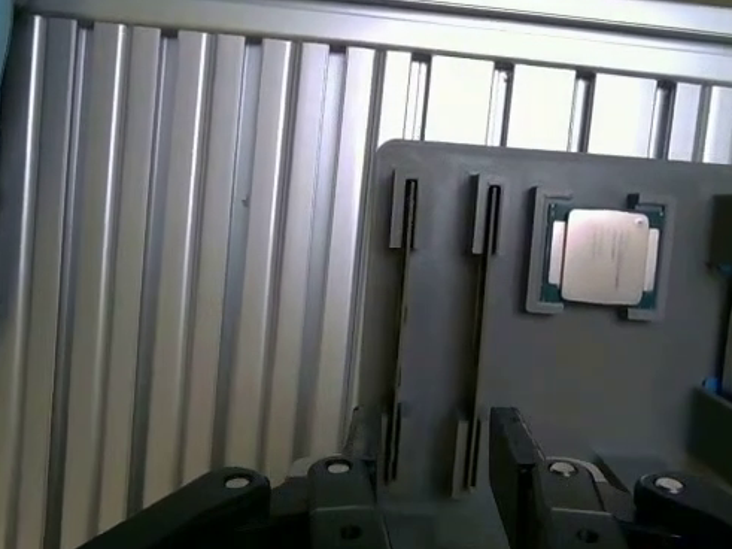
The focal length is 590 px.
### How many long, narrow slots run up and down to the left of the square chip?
There are two long, narrow slots.

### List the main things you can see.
processor, gray board, ribbed metal surface, black gripper

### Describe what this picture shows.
A black gripper is in front of a gray board holding a square silver processor, with a ribbed metal surface behind it.

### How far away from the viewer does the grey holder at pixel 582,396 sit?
27.9 centimetres

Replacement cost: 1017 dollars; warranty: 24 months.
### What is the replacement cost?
1017 dollars

